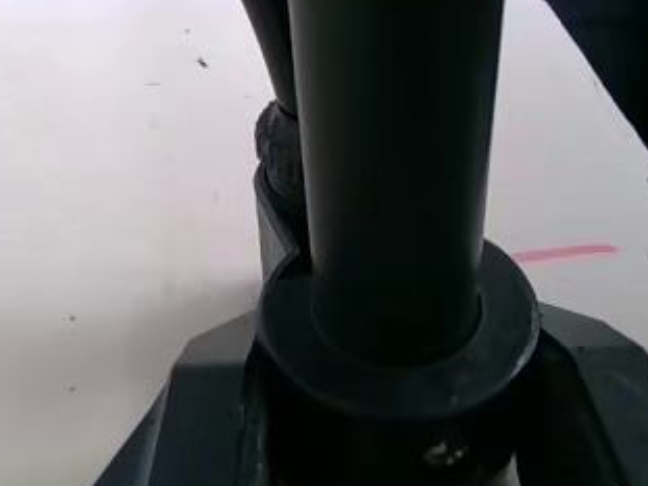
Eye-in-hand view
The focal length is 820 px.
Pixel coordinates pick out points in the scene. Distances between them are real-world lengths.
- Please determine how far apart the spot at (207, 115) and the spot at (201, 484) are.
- 9.5 cm.
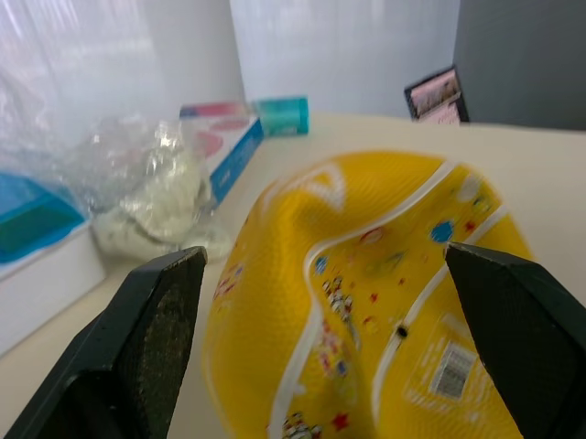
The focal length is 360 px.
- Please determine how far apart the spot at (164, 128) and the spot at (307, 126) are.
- 31.8 cm.
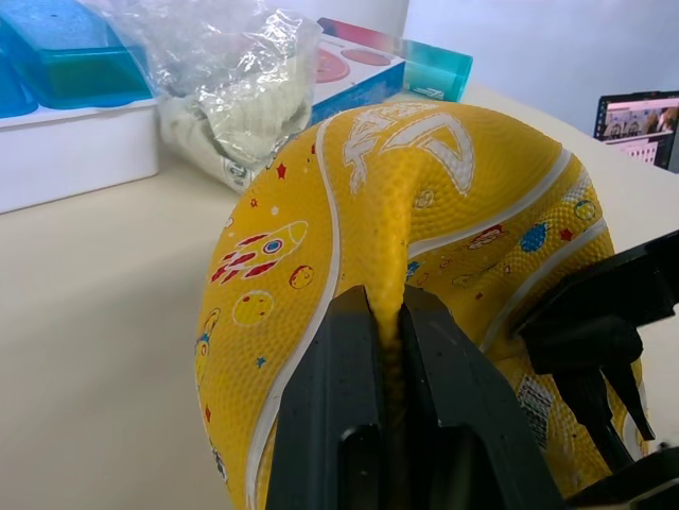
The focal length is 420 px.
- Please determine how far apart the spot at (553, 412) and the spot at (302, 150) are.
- 13.1 cm.
